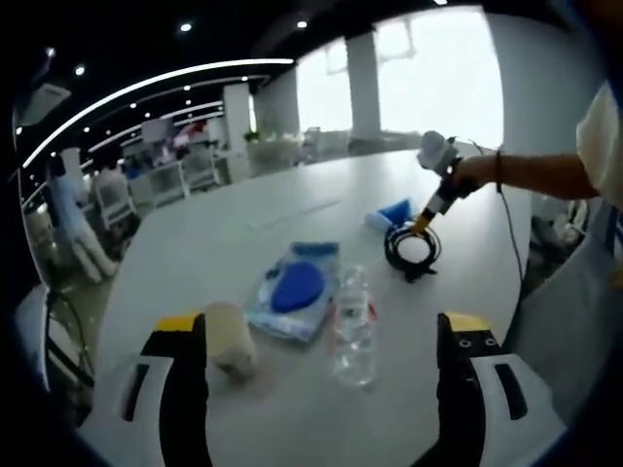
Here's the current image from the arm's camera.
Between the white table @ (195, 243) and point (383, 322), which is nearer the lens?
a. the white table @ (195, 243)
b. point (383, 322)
b. point (383, 322)
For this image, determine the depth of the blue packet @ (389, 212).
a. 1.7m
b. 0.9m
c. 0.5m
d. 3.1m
c. 0.5m
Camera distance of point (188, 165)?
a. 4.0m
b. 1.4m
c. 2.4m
c. 2.4m
